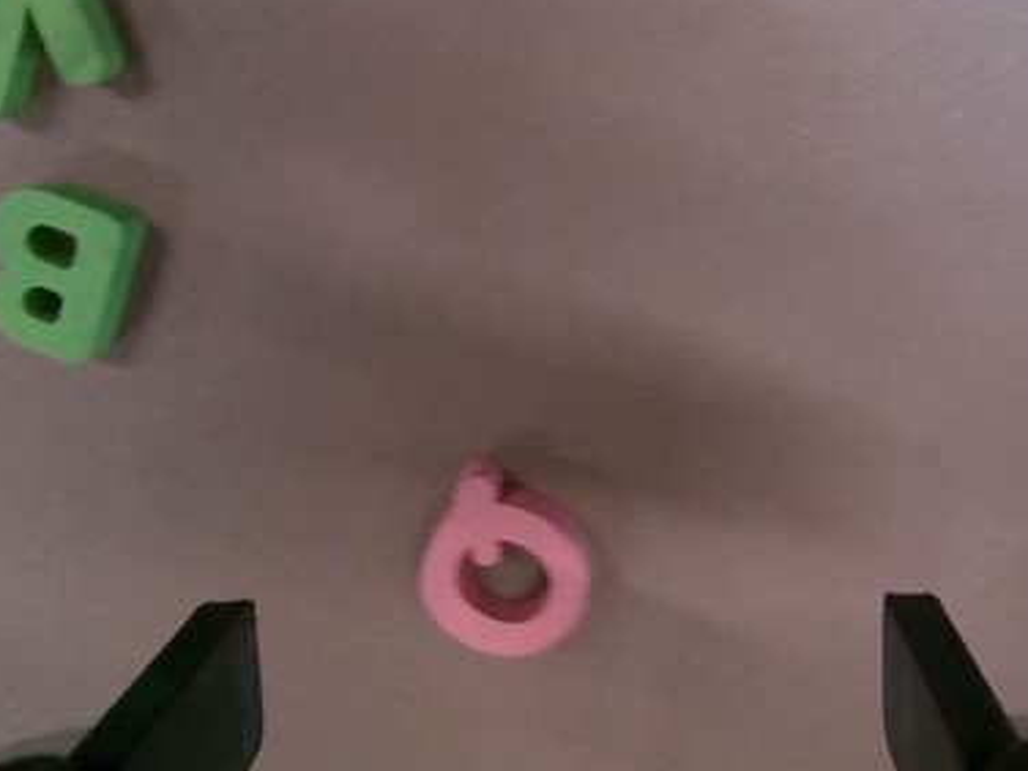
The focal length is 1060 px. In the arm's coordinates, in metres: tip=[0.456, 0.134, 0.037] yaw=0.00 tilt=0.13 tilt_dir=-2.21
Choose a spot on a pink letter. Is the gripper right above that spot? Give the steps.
Pink letter: pixel (501, 567)
Where the gripper would land: (599, 491)
Gap right in the picture: about -0.020 m
Gap up in the picture: about -0.017 m
Picture right, in the arm's axes = (cos(yaw), sin(yaw)) = (cos(0.00), sin(0.00)) = (1.000, 0.000)
Picture up, in the arm's axes = (-sin(yaw), cos(yaw)) = (0.000, 1.000)
Move = gap right * picture right + gap up * picture up = -0.020 * (1.000, 0.000) + (-0.017) * (0.000, 1.000) = (-0.020, -0.017) m
Goal = tip + move = (0.456, 0.134) + (-0.020, -0.017) = (0.436, 0.117) m
Length of the move = sqrt((-0.020)^2 + (-0.017)^2) = 0.026 m
Lined up (within 0.02 m)? 0.026 >= 0.02, so no
